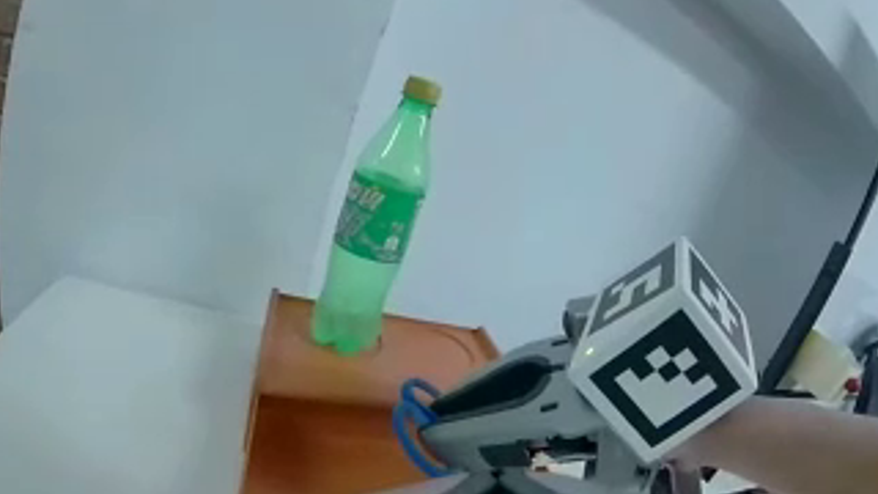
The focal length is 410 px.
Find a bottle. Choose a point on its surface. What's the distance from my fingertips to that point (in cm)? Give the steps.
Where the fingertips would meet: pixel (511, 464), depth: about 11.0 cm
Bottle: pixel (374, 234), depth: about 31.5 cm
Forward = object depth - fingertip depth = 31.5 - 11.0 = 20.5 cm
Right of the fingertips: about -9.2 cm
Down from the fingertips: about -8.4 cm
Straight-line distance = sqrt(forward^2 + right^2 + down^2) = sqrt(20.5^2 + (-9.2)^2 + (-8.4)^2) = 24.0 cm
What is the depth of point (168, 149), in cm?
36.5
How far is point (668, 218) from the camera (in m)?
0.837
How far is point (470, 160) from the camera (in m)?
0.658
